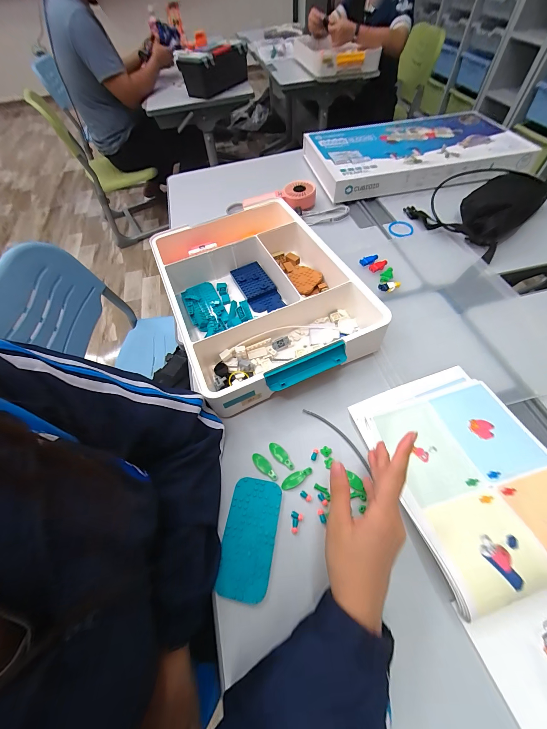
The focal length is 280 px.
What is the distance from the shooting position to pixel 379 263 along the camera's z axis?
561 mm

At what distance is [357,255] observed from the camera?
0.61 metres

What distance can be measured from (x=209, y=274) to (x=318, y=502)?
0.47 m

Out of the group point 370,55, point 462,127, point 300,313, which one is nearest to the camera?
point 300,313

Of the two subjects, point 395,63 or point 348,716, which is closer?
point 348,716

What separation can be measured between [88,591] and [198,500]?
14.9 cm

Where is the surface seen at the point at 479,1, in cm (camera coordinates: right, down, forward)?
(118.9, -209.1, 159.4)

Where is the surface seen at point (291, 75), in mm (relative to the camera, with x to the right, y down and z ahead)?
(105, -1695, 1621)

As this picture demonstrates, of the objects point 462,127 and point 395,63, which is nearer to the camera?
point 462,127

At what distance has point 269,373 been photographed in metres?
0.39

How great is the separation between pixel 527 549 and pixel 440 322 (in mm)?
337

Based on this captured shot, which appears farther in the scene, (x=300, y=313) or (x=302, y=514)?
(x=300, y=313)

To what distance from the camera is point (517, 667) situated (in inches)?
10.49

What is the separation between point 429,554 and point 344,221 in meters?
0.67

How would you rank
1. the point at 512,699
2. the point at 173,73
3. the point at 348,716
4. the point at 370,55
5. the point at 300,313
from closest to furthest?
the point at 348,716 < the point at 512,699 < the point at 300,313 < the point at 370,55 < the point at 173,73

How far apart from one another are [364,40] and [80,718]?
199.9 centimetres

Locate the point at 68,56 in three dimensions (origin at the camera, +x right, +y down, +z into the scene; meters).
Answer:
(-0.857, -1.287, 1.156)

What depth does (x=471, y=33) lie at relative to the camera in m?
1.68

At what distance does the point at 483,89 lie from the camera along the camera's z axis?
1.72 metres

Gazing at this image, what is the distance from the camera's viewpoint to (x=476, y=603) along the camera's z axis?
0.912 feet

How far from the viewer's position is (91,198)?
2.02 meters

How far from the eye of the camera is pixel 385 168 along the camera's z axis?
698 millimetres

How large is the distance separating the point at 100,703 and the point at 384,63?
6.476 ft
